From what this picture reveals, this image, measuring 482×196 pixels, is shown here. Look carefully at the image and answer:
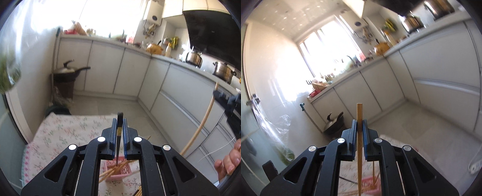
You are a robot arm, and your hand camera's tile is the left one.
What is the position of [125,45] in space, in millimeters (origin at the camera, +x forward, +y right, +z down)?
(1011, 65, -660)

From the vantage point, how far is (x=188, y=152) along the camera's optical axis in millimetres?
537

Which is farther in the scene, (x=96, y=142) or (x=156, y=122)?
(x=156, y=122)

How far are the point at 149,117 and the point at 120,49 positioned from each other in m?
0.96

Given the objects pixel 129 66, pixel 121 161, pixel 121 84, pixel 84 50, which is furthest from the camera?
pixel 121 84

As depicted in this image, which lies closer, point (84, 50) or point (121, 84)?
point (84, 50)

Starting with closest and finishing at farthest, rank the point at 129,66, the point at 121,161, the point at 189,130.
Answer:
the point at 121,161, the point at 189,130, the point at 129,66

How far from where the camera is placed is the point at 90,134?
0.42m

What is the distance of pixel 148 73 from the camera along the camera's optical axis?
1.23m

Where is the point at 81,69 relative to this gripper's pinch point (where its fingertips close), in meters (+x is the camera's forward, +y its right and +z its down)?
(0.580, -0.324, -0.279)

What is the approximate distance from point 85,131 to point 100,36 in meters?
1.58

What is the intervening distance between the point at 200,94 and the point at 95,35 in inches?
67.23

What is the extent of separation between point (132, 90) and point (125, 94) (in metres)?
0.13

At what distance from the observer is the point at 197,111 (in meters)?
0.55

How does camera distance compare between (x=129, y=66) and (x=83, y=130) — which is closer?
(x=83, y=130)

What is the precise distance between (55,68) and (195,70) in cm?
145.6

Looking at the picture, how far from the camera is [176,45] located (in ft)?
4.11

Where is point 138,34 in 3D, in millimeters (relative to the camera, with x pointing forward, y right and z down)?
(1433, 355, -1224)

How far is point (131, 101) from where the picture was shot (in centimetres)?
145.7

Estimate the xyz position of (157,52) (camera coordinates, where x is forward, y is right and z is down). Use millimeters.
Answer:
(1084, 505, -627)

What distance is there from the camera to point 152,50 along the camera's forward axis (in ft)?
3.58

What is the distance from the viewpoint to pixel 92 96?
1.27 metres

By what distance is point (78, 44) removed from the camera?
0.85 metres

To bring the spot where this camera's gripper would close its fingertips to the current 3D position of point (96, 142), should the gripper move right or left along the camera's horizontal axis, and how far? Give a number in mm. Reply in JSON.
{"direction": "left", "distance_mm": 20}

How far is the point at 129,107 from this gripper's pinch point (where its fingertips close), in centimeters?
117.5

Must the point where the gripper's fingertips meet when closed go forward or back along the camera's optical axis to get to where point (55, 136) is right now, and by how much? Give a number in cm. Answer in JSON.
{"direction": "forward", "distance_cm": 20.3}

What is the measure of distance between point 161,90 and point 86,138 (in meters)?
0.91
